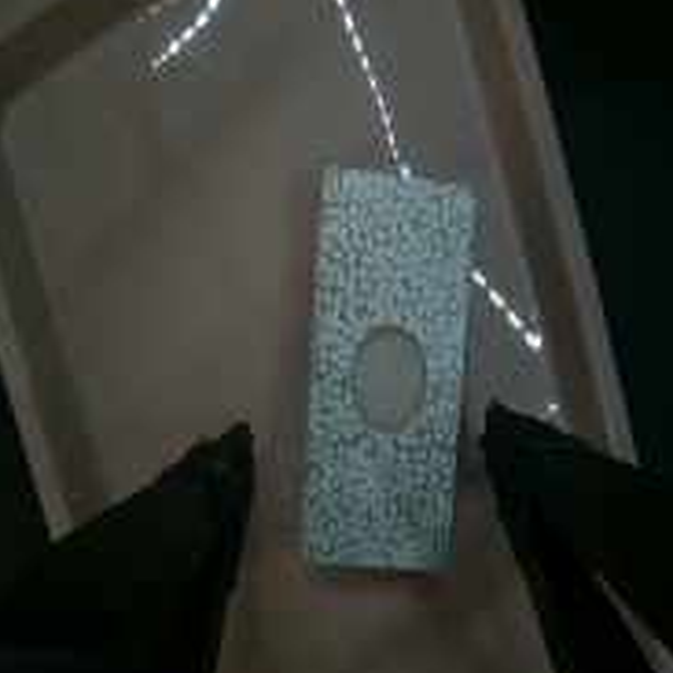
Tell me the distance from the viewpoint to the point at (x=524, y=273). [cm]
16.1 centimetres.
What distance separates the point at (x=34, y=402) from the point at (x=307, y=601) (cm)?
8.3 centimetres.
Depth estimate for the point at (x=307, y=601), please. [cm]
15.8 centimetres.
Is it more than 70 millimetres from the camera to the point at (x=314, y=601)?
Yes.
